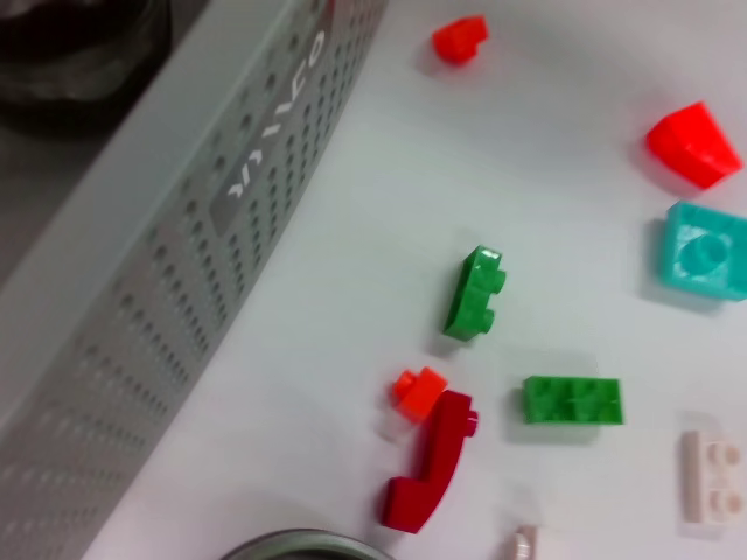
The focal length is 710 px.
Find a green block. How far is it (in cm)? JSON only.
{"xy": [474, 293], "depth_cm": 24.9}
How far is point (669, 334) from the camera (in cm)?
27.0
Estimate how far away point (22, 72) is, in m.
0.22
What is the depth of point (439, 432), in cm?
23.3
